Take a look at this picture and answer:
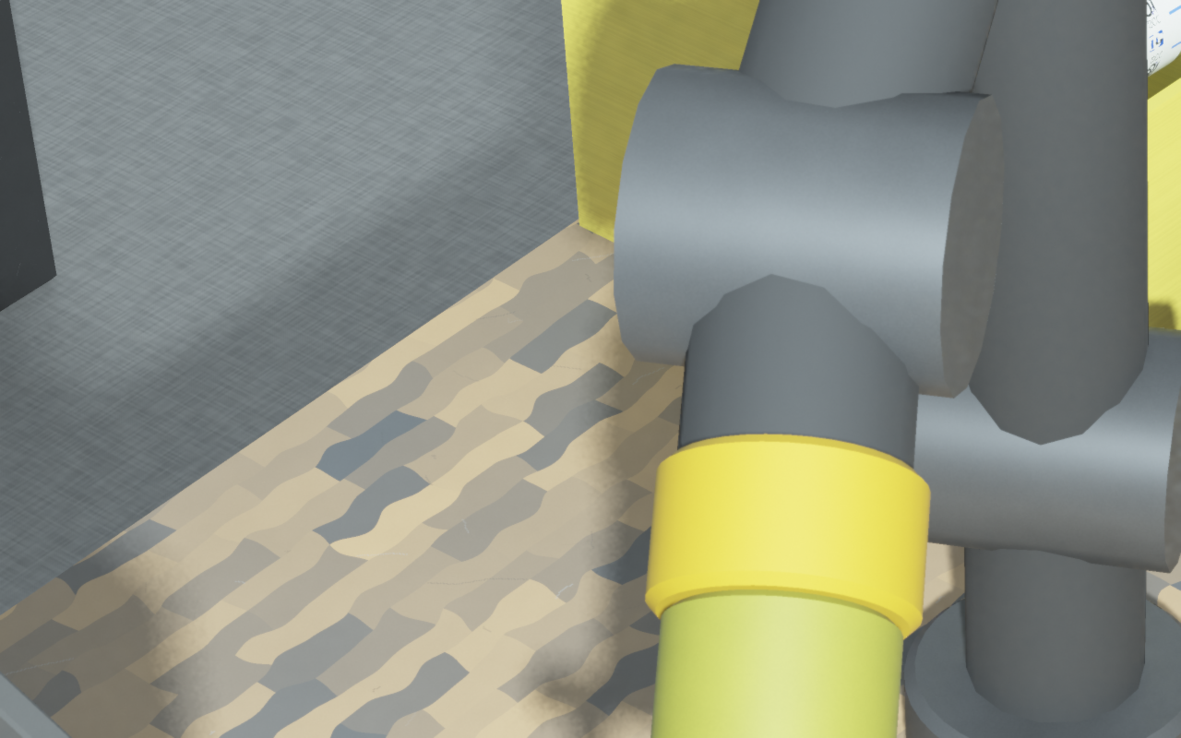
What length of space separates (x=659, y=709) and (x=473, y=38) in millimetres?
2682

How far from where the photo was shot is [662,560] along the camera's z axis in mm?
1052

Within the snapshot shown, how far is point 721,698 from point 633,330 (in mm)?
114

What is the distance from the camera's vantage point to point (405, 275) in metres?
3.388

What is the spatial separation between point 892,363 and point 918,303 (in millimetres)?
20

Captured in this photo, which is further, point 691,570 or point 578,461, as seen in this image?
point 578,461

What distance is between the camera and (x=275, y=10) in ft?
12.336

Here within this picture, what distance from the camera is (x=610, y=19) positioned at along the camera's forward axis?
1672 mm

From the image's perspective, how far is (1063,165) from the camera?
1.264 m

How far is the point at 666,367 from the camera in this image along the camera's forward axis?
65.55 inches

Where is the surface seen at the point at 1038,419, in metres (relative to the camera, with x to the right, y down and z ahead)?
(0.148, 0.017, 1.335)

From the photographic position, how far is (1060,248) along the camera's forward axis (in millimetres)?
1287

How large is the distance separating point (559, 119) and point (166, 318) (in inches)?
16.88

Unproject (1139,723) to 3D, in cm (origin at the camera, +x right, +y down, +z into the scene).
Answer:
(19.2, 12.4, 141.2)

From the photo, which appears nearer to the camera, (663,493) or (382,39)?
(663,493)

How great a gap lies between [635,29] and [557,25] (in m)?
2.050

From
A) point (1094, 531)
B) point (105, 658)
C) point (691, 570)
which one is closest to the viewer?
point (691, 570)

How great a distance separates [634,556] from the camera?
1.564 m

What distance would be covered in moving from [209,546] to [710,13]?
0.293 m

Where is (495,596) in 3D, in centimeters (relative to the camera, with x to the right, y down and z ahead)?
(-3.6, 8.7, 155.0)

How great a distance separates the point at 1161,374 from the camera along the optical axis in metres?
1.341

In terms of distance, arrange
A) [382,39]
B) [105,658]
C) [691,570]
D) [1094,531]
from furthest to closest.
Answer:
[382,39] → [105,658] → [1094,531] → [691,570]

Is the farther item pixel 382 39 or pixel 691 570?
pixel 382 39
